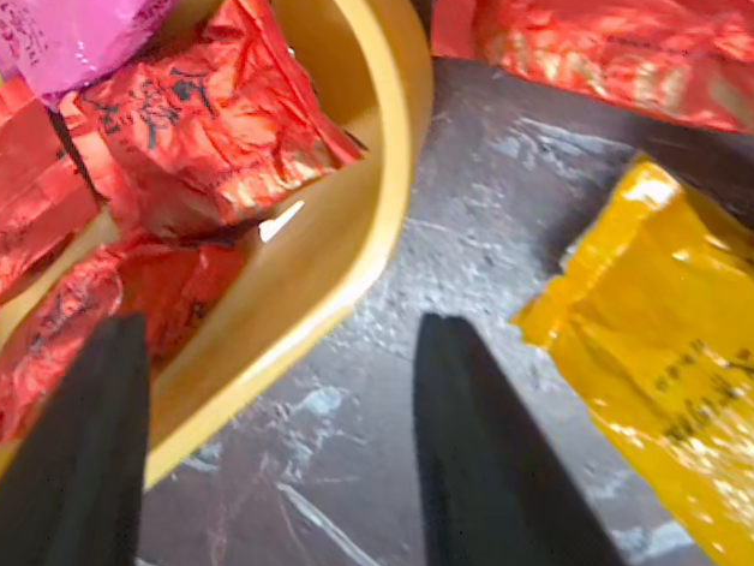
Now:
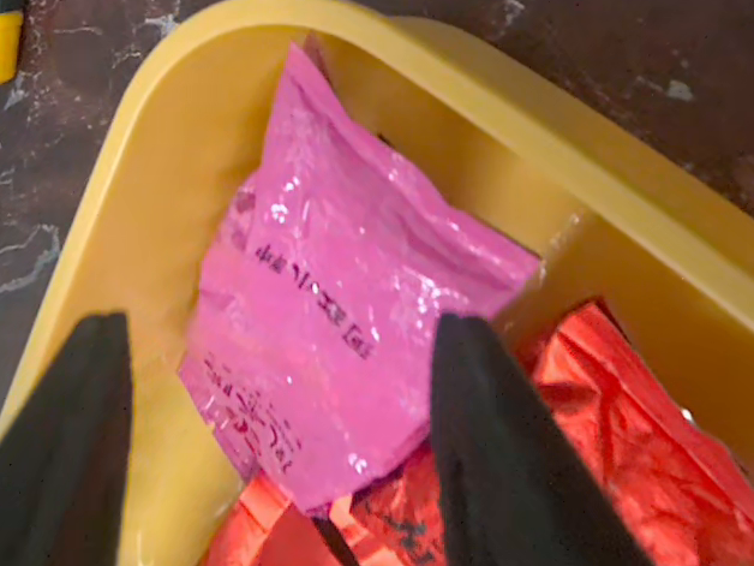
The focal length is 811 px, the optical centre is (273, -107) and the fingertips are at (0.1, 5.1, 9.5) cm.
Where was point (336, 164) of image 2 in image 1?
out of view
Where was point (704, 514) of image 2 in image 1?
[287, 116]
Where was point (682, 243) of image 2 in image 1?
out of view
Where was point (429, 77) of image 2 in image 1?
out of view
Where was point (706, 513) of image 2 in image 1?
[289, 116]
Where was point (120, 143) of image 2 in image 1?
out of view
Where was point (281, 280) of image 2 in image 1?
out of view
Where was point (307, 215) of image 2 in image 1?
out of view
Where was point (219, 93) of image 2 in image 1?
out of view
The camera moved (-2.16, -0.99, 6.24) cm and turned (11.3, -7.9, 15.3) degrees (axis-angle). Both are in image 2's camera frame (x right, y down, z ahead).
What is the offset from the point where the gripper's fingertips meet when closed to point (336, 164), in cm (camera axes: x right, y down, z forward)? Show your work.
Match in image 1: out of view, so can't triangulate
Depth ≈ 14.7 cm
Right of the camera ≈ 1.1 cm
Down from the camera ≈ 4.6 cm
From the fingertips = (right, down, depth) - fingertips = (1.1, 4.6, 14.7) - (0.1, 5.1, 9.5) = (1.0, -0.5, 5.2) cm
Would closing now pinch that exact spot? no
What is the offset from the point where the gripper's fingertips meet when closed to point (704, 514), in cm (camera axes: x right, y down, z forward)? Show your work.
Match in image 1: (287, 116)
Lens distortion: small
Corrected for the turn = (287, 116) rotated by (-11.3, 7.9, -15.3) degrees = (492, 276)
Parallax in y = 276 - 514 = -238 px
Pixels from centre = 276 - (-107) = 383 px
Depth = (focal length × move down - pixels from centre × move ahead) / parallax = (811 × (-0.99) - 383 × 6.24) / (-238) = (-802.89 - 2389.92) / (-238) = -3192.81 / (-238) = 13.4 cm
Right of the camera ≈ 7.1 cm
Down from the camera ≈ 9.6 cm
From the fingertips = (right, down, depth) - fingertips = (7.1, 9.6, 13.4) - (0.1, 5.1, 9.5) = (7.0, 4.5, 3.9) cm
Would closing now pinch that exact spot? no
